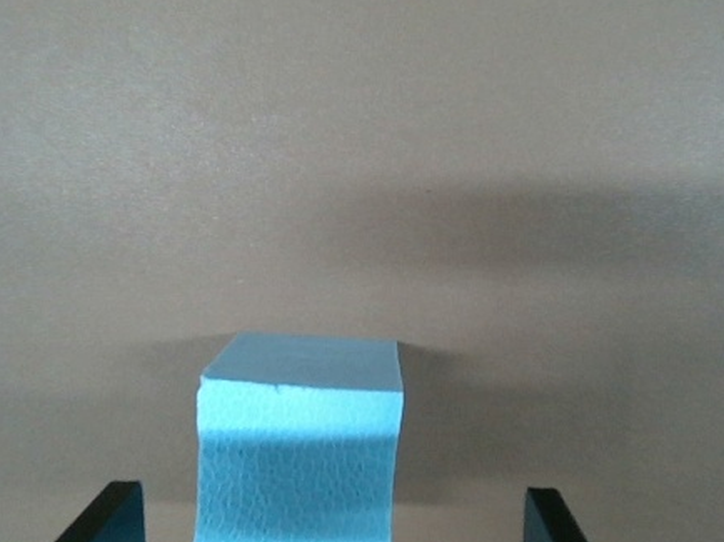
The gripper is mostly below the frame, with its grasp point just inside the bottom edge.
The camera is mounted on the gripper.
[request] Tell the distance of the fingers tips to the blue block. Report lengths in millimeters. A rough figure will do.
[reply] 29mm.
